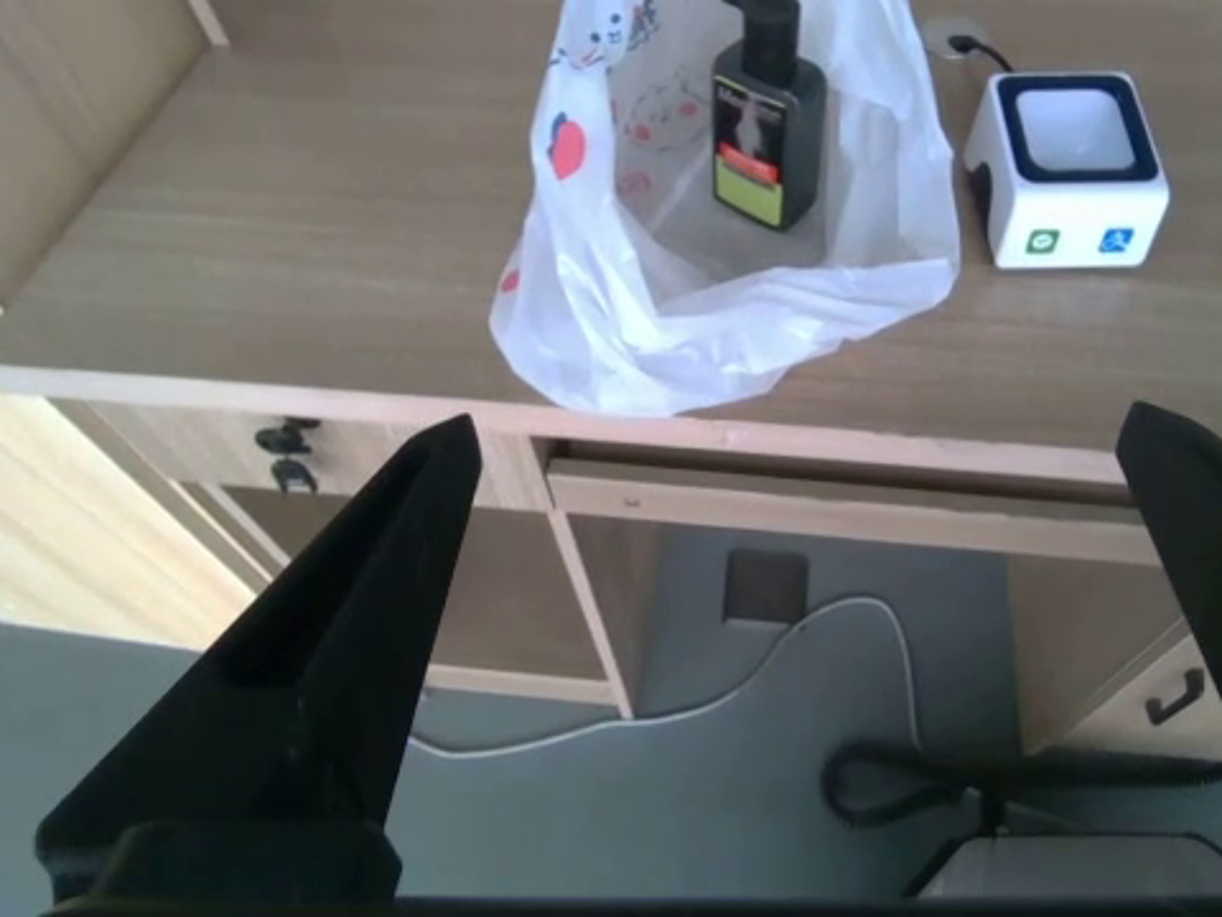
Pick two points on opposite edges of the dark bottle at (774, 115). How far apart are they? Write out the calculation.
Actual span ≈ 6.5 cm
Endpoints: (714, 115), (823, 115)
Apparent span = 823 − 714 = 109 px
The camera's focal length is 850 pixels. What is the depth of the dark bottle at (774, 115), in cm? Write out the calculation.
Depth = focal length × actual span / apparent span = 850 × 6.5 / 109 = 50.7 cm
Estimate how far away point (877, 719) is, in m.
1.10
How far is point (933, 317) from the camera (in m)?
0.51
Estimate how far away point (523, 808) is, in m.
1.04
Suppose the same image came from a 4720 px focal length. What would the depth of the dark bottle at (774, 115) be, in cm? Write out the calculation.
Depth = focal length × actual span / apparent span = 4720 × 6.5 / 109 = 281.5 cm
